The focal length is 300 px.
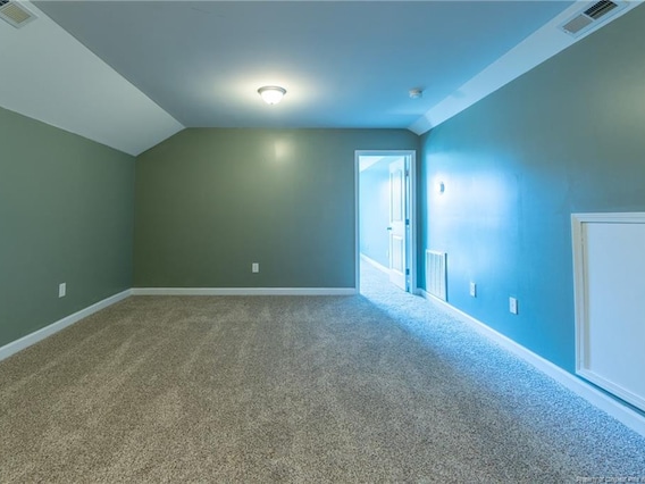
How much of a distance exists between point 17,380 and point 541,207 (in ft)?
11.9

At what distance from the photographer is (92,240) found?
3.40 metres

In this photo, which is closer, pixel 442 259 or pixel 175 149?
pixel 442 259

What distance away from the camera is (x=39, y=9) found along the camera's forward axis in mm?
1823

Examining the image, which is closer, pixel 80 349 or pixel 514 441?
pixel 514 441

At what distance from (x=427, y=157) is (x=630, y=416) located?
3.10 metres

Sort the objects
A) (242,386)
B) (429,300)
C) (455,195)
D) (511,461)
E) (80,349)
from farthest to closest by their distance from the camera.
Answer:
(429,300), (455,195), (80,349), (242,386), (511,461)

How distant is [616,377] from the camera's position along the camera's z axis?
60.5 inches

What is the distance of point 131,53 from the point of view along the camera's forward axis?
2298mm

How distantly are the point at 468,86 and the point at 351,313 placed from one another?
2.51 metres

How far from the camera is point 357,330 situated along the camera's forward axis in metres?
2.84

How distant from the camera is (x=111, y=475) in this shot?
1.23 metres

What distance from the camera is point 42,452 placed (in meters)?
1.36

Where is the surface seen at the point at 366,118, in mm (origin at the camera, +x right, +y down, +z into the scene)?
(546, -1516, 3678)

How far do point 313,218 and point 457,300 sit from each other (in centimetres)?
207

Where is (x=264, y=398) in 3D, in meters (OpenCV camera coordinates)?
(-0.33, 0.90, 1.76)

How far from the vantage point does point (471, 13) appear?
174 cm

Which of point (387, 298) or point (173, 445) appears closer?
point (173, 445)

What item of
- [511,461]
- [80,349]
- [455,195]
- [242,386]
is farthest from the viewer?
[455,195]

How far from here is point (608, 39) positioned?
61.1 inches

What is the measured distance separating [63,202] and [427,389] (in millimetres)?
3542

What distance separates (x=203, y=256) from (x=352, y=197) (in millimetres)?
2180

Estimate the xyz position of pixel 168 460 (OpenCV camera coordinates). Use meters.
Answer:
(-0.65, 0.93, 1.30)
